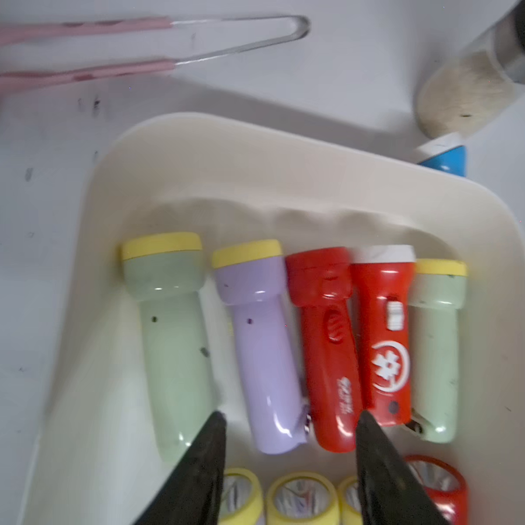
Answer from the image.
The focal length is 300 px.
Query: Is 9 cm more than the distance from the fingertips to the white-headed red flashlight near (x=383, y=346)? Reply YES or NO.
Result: NO
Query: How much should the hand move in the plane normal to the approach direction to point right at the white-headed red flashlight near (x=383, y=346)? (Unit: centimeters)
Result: right by 6.3, down by 5.1
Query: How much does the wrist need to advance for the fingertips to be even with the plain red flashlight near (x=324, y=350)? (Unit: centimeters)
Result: 7.7
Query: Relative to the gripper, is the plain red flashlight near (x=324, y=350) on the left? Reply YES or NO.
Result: NO
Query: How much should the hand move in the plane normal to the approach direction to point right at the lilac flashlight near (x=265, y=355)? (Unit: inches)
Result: left by 0.5, down by 1.6
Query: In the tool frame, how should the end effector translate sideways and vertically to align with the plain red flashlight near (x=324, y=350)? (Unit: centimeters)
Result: right by 2.2, down by 4.3
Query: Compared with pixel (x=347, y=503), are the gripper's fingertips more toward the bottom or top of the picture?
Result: top
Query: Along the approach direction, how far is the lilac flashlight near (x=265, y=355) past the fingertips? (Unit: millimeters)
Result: 70
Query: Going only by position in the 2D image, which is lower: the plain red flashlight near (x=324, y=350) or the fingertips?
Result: the fingertips
